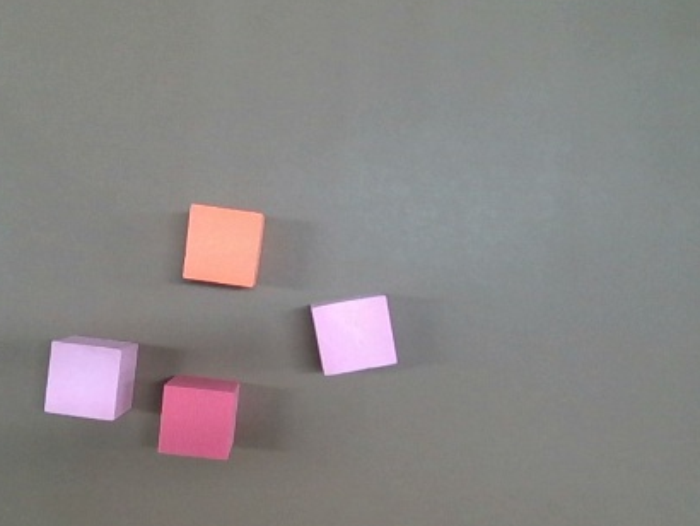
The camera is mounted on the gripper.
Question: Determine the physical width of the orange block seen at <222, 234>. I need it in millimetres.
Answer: Approximately 62 mm

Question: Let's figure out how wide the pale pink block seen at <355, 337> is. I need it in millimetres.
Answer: Approximately 63 mm

